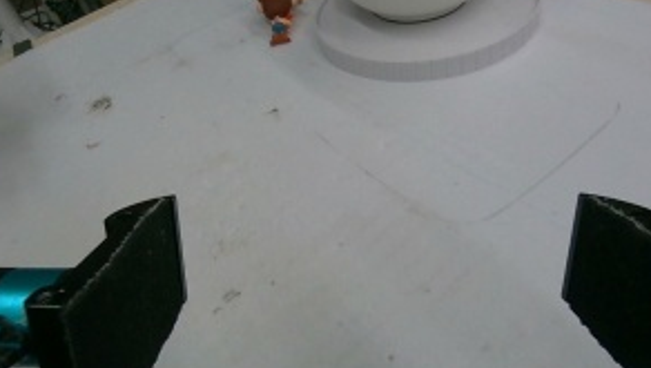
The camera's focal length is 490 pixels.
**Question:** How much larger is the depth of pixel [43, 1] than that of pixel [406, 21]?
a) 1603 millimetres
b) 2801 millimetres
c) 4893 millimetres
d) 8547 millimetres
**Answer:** a)

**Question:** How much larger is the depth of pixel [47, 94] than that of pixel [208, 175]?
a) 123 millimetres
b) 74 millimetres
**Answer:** a)

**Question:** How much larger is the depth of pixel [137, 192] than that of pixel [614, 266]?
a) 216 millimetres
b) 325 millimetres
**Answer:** a)

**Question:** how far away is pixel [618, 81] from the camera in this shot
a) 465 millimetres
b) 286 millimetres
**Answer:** b)

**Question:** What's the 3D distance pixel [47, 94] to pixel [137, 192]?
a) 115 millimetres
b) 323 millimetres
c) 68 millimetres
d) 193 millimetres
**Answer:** d)

